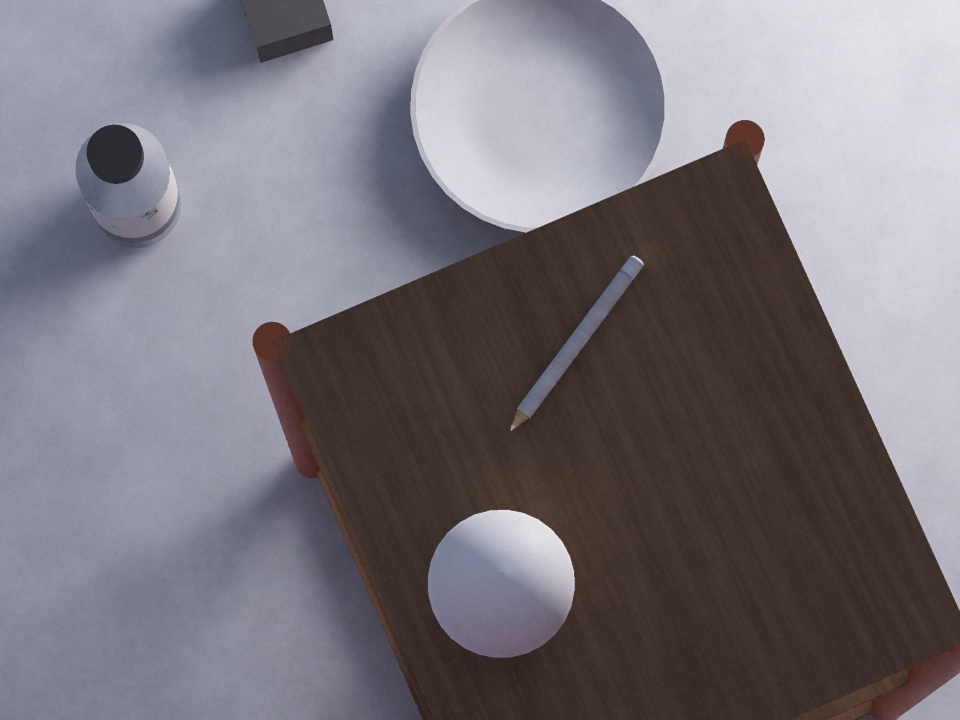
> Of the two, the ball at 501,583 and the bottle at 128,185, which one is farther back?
bottle
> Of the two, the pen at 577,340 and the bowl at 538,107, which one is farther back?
bowl
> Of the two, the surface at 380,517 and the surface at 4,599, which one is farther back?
surface at 4,599
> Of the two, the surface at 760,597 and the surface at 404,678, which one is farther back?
surface at 404,678
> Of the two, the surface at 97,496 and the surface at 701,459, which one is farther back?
surface at 97,496
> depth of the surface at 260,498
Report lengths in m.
2.29
